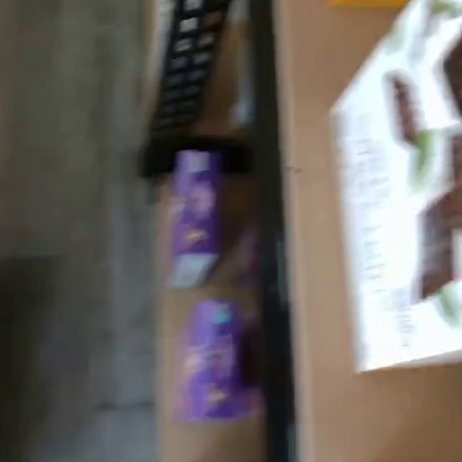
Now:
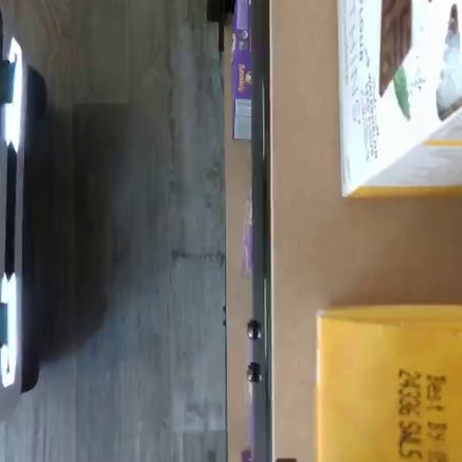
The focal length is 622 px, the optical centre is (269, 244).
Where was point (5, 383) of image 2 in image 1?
out of view
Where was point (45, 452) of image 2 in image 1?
out of view
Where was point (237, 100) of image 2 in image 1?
[184, 256]
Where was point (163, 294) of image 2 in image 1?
[89, 451]
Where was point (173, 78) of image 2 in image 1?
[102, 231]
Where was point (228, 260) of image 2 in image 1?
[161, 411]
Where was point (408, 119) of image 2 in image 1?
[458, 328]
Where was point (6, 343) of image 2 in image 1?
out of view
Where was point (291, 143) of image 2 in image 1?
[315, 327]
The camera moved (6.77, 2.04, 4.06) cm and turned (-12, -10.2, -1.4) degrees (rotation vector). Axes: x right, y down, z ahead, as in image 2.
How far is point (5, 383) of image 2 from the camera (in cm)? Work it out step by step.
Match in image 1: out of view, so can't triangulate
Estimated depth ~ 66.0 cm
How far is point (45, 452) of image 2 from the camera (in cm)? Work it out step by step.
Match in image 1: out of view, so can't triangulate
Estimated depth ~ 95.4 cm
